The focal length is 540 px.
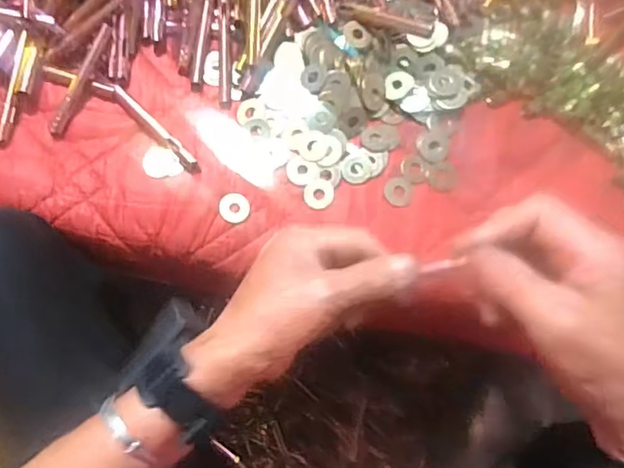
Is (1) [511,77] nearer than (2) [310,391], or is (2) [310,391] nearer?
(1) [511,77]

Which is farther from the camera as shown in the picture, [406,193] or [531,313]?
[406,193]

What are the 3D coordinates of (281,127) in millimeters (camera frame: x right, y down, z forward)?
(-28, -79, 432)

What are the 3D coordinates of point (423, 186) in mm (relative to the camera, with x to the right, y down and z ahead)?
(76, -31, 442)

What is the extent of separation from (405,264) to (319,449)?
1.575 ft

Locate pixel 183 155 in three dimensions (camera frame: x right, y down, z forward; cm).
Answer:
(-9.9, -5.8, 40.7)

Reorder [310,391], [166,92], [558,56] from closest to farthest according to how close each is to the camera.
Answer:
[166,92], [558,56], [310,391]

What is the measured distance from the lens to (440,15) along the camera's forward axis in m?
0.469

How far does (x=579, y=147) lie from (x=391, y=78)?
14.4 cm

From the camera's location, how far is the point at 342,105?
0.436 meters

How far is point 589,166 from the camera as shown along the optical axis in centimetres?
46.0

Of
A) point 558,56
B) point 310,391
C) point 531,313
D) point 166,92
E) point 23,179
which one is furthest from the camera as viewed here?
point 310,391

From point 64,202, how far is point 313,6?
9.53 inches

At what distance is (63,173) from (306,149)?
0.613 ft

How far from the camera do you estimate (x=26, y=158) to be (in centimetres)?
39.8

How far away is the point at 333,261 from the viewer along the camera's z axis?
329 mm

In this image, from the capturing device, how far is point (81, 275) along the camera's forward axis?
390 millimetres

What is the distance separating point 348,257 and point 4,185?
0.266 meters

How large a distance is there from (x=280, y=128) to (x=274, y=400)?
16.24 inches

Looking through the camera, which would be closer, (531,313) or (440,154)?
(531,313)

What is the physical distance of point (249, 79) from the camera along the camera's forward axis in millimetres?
437

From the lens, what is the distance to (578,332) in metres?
0.304

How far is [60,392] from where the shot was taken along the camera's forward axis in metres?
0.359
